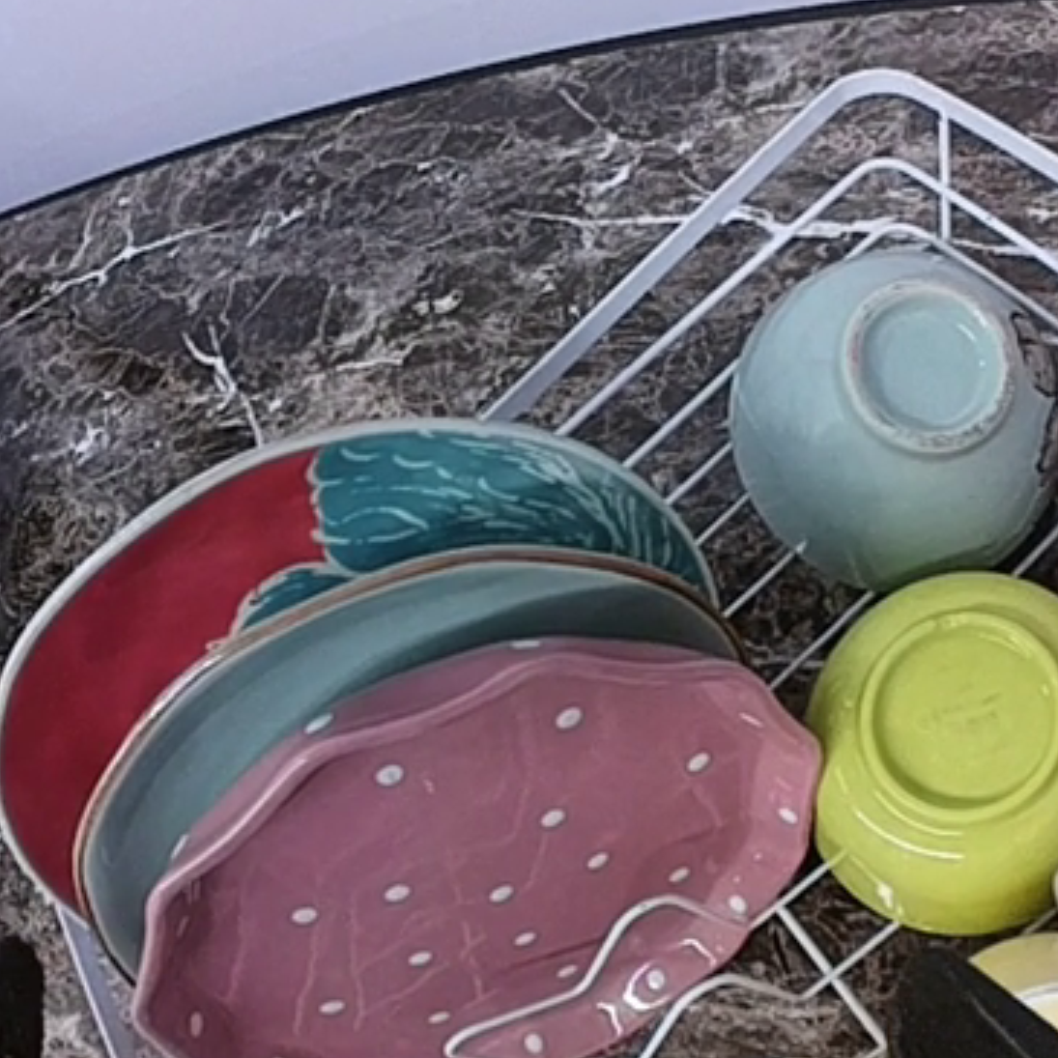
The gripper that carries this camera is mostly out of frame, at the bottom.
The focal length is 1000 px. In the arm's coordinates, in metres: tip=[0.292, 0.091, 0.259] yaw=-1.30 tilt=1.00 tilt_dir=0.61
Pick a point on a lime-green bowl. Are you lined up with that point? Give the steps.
Lime-green bowl: at (972, 711)
Where the gripper would land, going straight down: (820, 976)
Error right in the picture: about 0.059 m
Error up in the picture: about 0.066 m
Picture right, in the arm's axes = (cos(yaw), sin(yaw)) = (cos(-1.30), sin(-1.30)) = (0.267, -0.964)
Picture up, in the arm's axes = (-sin(yaw), cos(yaw)) = (0.964, 0.267)
Move = error right * picture right + error up * picture up = 0.059 * (0.267, -0.964) + 0.066 * (0.964, 0.267) = (0.079, -0.039) m
Target = tip + move = (0.292, 0.091) + (0.079, -0.039) = (0.371, 0.052) m
Length of the move = sqrt(0.079^2 + (-0.039)^2) = 0.088 m
Lined up (within 0.02 m)? 0.088 >= 0.02, so no
